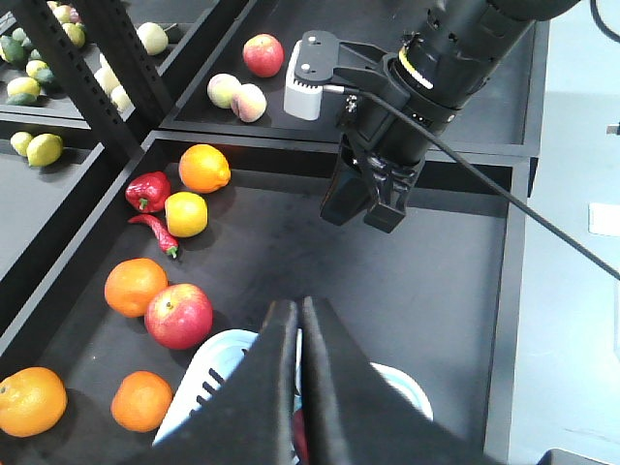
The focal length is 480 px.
What's the distance to pixel (229, 223) from the camera position, in m? Roughly is fine. Tell me briefly. -> About 0.89 metres from the camera.
Can you tell how much farther the camera is from pixel (38, 160) than from pixel (358, 421), in m? Roughly is fine. Tell me briefly. -> About 1.02 metres.
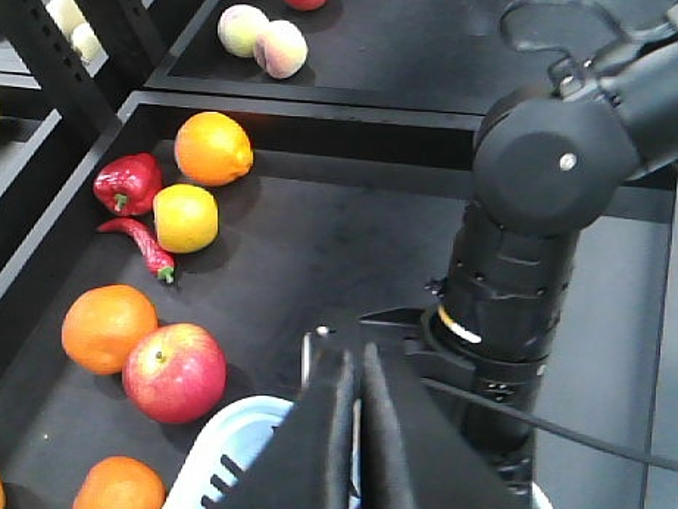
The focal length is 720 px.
What's the distance to pixel (625, 199) from the camera position, in m? Roughly is fine. Tell me briefly. -> About 0.78 metres from the camera.
Can you tell how much farther the camera is from pixel (156, 197) than from pixel (559, 250), in m? Roughly is fine. Tell me briefly. -> About 0.53 metres.
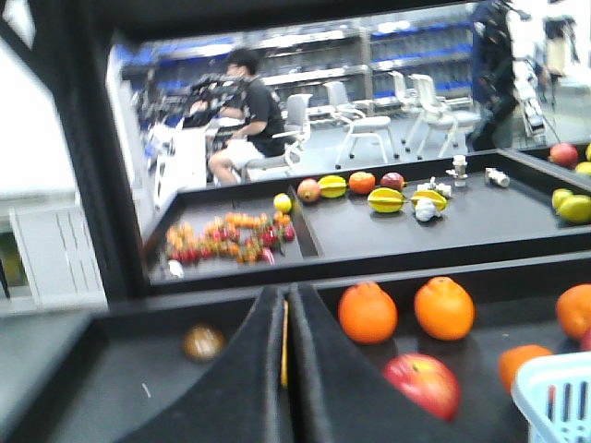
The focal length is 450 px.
What's the distance to pixel (335, 214) from the camera position, in m? Roughly is fine. Tell me briefly. -> About 1.48 metres from the camera.
